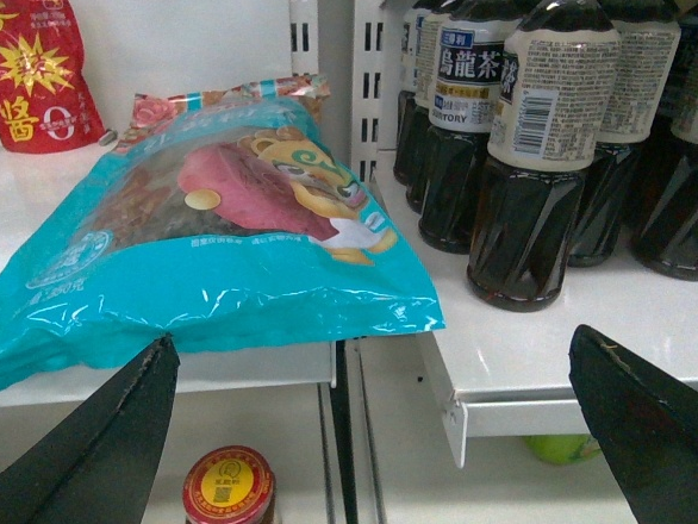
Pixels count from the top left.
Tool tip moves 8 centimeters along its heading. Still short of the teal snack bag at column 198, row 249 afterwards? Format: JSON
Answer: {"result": true}
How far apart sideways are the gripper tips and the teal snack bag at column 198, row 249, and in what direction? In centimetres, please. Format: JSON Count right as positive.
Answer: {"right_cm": -6.8}
